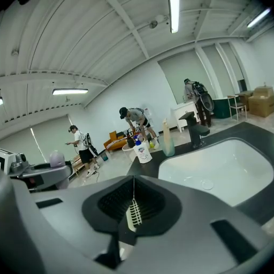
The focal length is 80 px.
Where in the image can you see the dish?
[134,214]

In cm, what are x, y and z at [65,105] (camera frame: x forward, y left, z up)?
(257.8, 302.7, 134.4)

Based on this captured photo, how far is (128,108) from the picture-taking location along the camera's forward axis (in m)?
2.97

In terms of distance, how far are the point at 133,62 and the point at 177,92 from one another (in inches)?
70.48

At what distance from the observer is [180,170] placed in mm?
347

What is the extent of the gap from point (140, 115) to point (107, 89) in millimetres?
2233

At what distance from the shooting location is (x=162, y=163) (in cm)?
39.3

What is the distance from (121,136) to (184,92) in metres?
2.93

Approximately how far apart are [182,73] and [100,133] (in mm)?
4260

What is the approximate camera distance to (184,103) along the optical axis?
2.13 metres

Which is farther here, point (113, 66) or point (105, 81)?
point (105, 81)

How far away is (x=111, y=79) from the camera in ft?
8.46

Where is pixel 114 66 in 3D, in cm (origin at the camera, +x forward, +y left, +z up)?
(203.9, 70.4, 227.7)

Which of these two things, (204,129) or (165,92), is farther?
(165,92)

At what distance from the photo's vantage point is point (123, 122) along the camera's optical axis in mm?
3263

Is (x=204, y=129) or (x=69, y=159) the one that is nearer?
(x=204, y=129)

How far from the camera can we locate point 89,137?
2254mm

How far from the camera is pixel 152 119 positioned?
9.357ft
